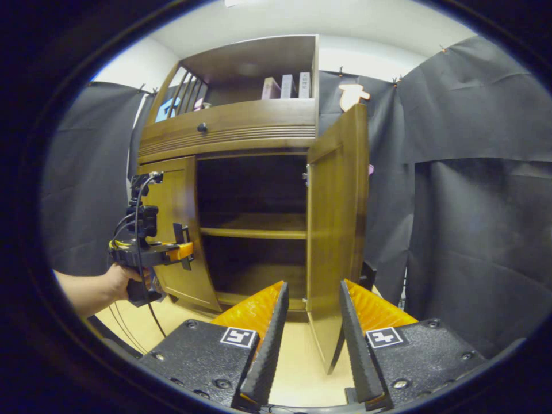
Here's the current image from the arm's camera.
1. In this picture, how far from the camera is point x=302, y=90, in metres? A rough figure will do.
About 0.59 metres
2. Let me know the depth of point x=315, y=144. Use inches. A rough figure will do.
About 12 inches
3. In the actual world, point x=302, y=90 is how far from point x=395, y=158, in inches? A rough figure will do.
About 28 inches
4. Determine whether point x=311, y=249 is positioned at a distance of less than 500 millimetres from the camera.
Yes
